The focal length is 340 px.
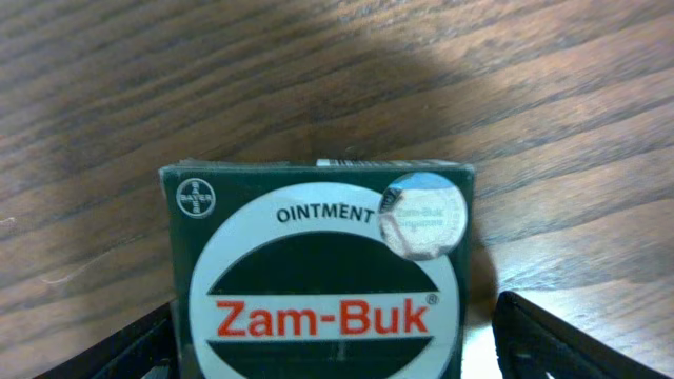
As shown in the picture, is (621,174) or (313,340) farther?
(621,174)

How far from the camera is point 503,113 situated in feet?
0.303

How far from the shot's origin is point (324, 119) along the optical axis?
0.304ft

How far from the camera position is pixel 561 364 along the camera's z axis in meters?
0.067

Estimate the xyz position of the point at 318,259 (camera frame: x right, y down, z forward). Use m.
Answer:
(-0.004, 0.014, 0.070)

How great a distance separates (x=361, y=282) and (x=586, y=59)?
0.084 meters

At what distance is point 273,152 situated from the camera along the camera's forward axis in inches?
3.70

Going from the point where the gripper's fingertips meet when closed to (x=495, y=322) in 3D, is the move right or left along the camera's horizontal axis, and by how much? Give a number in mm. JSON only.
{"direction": "right", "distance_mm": 45}

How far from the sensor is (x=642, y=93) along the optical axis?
9.1 cm

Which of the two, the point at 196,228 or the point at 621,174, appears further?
the point at 621,174

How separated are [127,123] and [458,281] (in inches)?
3.68

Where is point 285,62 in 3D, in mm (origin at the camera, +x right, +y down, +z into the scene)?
(-14, -34, 91)

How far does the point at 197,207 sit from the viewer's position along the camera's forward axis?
6.9 centimetres

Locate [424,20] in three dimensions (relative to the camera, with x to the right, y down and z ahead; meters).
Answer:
(0.022, -0.045, 0.089)

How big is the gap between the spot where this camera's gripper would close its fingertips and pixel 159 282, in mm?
52

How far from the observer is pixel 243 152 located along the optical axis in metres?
0.094

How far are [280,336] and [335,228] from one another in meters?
0.026

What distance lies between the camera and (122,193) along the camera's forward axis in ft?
0.314

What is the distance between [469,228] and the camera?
71 mm

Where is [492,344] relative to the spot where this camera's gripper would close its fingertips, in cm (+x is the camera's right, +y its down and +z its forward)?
(4.7, 1.2, 0.6)

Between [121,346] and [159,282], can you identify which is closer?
[121,346]

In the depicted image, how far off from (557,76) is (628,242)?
0.171 ft

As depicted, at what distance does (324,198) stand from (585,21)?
0.084 m

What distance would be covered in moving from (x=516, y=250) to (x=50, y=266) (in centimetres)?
13.5
